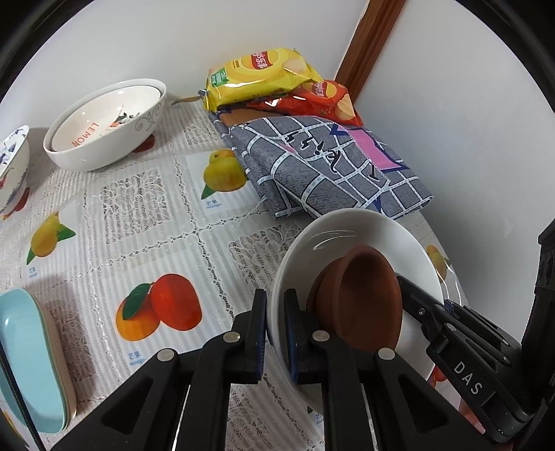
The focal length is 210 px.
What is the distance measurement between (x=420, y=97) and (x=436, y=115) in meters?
0.056

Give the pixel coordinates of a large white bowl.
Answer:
[104, 125]

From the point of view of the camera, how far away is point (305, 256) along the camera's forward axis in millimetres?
109

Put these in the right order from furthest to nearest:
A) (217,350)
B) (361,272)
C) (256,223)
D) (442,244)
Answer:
1. (442,244)
2. (256,223)
3. (361,272)
4. (217,350)

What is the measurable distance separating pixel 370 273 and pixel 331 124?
24.1 cm

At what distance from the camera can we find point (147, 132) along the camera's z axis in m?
0.204

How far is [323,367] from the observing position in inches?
2.56

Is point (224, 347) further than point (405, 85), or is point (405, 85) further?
point (405, 85)

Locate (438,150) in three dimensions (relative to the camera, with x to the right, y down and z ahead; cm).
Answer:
(35.4, -19.6, 32.7)

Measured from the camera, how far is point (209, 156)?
245 mm

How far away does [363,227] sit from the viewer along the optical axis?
5.03 inches

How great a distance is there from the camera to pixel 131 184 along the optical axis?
198mm

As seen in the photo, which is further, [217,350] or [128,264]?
[128,264]

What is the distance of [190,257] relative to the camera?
0.187 meters

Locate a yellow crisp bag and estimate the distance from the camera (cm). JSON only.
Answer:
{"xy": [260, 76], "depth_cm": 24.9}

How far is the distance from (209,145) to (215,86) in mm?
102

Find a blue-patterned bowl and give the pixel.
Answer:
[10, 170]

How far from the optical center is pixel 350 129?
0.299m

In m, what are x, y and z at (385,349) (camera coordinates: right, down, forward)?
(0.043, 0.041, 0.066)

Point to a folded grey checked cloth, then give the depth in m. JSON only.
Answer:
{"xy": [330, 167], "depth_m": 0.252}

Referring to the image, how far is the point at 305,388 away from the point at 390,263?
10.7 centimetres

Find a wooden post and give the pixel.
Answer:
(371, 42)
